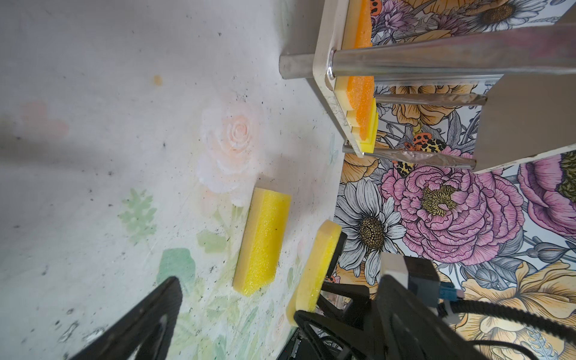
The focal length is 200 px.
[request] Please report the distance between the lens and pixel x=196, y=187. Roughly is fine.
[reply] The range from the camera to pixel x=196, y=187 is 170 millimeters.
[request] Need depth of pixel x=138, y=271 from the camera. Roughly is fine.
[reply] From where the picture was taken, pixel x=138, y=271 is about 137 millimeters away.
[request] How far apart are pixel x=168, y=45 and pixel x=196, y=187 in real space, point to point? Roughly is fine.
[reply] The estimated distance from pixel x=196, y=187 to pixel x=168, y=45 is 97 millimeters.
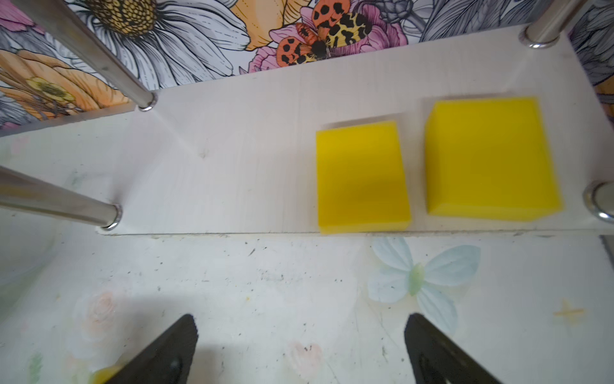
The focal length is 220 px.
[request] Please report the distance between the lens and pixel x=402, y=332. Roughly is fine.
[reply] The range from the camera to pixel x=402, y=332 is 218 millimeters.
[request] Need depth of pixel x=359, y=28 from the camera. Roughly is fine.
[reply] From where the picture was taken, pixel x=359, y=28 is about 328 millimeters away.
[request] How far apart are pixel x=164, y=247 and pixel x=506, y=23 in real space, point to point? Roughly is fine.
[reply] The estimated distance from pixel x=506, y=23 to pixel x=164, y=247 is 580 millimeters.
